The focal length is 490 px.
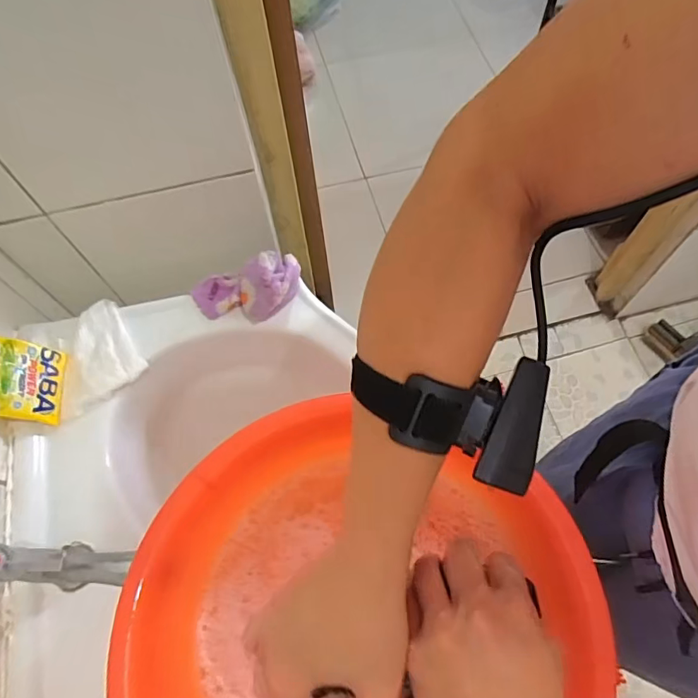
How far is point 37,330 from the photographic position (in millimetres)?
613

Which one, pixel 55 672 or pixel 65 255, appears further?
pixel 65 255

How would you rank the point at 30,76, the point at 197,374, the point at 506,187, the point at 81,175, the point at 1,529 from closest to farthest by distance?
1. the point at 506,187
2. the point at 30,76
3. the point at 1,529
4. the point at 81,175
5. the point at 197,374

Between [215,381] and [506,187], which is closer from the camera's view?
[506,187]

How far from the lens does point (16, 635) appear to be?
466 mm

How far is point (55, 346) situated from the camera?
60.5 cm

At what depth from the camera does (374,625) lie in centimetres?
24.4

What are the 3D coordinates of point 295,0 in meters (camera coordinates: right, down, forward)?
(-0.183, -1.222, 1.762)

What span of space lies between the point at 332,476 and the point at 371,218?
54.32 inches

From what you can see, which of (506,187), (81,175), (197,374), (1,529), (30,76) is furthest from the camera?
(197,374)

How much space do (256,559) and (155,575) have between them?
100mm

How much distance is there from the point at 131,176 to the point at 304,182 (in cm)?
30.7

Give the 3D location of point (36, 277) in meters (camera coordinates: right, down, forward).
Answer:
(-0.416, -0.095, 0.678)

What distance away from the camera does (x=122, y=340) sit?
0.60 metres

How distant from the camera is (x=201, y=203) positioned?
2.319 feet

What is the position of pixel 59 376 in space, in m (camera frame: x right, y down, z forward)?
(-0.331, 0.031, 0.577)

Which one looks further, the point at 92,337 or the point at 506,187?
the point at 92,337

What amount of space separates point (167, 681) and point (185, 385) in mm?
350

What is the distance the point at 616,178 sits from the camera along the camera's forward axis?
0.599 ft

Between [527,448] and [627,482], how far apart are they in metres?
0.24

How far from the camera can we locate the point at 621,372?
1.26 meters

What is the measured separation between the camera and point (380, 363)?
9.31 inches

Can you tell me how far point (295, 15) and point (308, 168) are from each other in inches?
54.19
